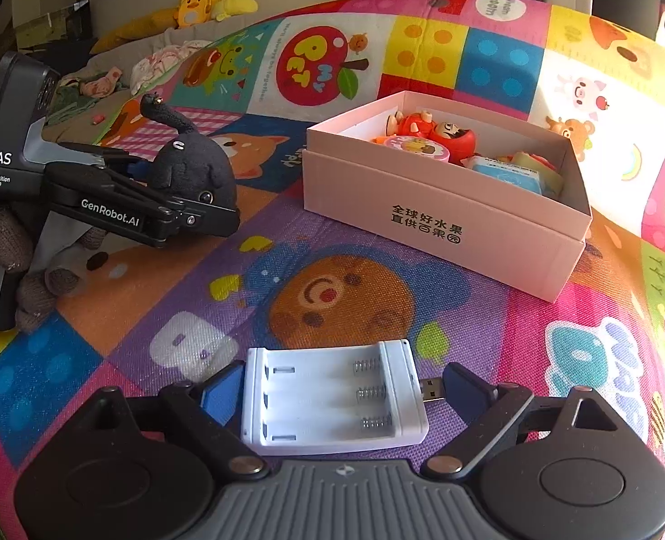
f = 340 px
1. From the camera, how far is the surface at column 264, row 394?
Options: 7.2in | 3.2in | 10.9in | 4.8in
4.8in
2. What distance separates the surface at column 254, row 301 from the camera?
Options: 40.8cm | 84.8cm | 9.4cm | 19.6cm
19.6cm
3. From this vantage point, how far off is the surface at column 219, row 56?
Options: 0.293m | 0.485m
0.485m
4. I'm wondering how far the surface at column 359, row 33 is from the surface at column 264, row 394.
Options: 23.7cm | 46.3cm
46.3cm
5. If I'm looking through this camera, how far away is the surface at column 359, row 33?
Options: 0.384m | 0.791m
0.384m
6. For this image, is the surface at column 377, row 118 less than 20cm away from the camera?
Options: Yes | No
No
